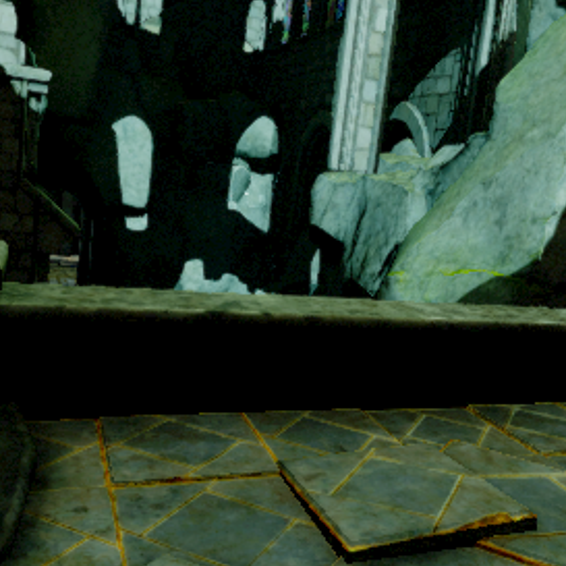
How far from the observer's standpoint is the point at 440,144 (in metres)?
14.4

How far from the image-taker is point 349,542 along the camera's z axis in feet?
9.66

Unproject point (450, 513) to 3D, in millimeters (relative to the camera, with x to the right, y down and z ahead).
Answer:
(845, 1141, 3214)

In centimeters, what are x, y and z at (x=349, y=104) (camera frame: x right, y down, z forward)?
(125, -320, 1188)

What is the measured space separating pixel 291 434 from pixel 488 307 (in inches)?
93.7

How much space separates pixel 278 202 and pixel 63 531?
71.0ft

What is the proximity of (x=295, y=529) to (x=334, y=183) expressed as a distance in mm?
8858

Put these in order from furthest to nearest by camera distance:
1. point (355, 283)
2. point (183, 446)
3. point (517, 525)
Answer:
point (355, 283) → point (183, 446) → point (517, 525)

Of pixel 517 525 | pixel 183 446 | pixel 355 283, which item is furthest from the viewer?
pixel 355 283

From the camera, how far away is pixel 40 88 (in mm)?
10271

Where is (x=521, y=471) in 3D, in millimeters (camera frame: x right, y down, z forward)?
(1480, 1162, 3947)

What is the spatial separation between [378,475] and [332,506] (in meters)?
0.48

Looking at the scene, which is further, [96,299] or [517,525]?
[96,299]

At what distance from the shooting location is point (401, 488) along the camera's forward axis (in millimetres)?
3497

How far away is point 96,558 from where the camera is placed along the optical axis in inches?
111

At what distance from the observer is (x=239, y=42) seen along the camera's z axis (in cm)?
2711

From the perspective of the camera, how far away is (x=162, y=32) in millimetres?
26163

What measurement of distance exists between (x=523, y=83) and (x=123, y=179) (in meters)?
17.5

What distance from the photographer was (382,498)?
337 cm

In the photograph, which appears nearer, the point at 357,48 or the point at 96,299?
the point at 96,299

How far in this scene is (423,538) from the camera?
3028mm

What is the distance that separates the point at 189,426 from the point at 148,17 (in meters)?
24.6
